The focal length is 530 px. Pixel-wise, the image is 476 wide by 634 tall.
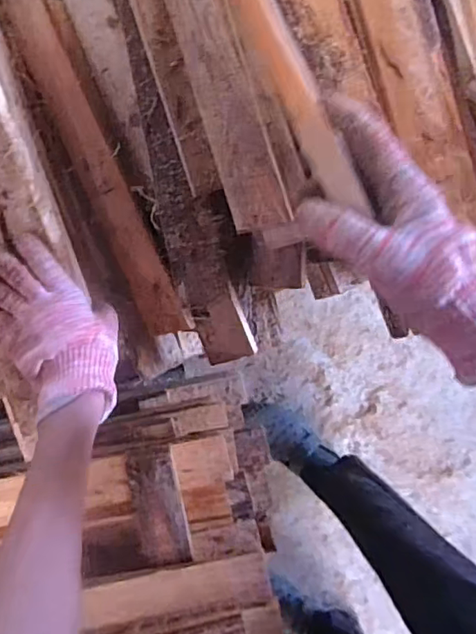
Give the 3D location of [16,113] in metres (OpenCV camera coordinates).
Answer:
(-0.224, -0.205, 0.483)

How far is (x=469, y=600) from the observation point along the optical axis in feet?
2.051

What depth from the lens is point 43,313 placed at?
0.481m

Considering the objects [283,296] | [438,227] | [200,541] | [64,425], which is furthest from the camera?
[283,296]

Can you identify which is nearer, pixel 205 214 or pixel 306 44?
pixel 306 44

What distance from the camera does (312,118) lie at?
33.7 cm

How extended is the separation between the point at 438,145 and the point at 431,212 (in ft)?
0.572

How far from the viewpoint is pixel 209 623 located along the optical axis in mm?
628

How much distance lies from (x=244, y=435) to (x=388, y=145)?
521mm

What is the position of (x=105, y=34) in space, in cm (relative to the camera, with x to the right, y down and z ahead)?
(-14.3, -30.7, 51.7)

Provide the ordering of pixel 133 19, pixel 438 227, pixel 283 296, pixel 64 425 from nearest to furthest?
1. pixel 438 227
2. pixel 64 425
3. pixel 133 19
4. pixel 283 296

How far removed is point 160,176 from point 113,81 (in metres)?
0.127

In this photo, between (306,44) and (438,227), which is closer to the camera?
(438,227)

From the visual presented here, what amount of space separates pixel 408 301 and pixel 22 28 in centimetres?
47.8

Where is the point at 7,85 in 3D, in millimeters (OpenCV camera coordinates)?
(-234, -236, 480)

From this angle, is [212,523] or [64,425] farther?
[212,523]

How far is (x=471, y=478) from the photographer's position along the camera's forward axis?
1.185m

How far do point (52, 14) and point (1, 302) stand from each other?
0.317 meters

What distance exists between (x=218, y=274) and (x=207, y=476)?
255 mm

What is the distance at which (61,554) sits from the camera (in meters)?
0.382

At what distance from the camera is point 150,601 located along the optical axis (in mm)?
626

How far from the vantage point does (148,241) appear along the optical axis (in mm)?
546

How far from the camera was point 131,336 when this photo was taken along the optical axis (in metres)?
0.594
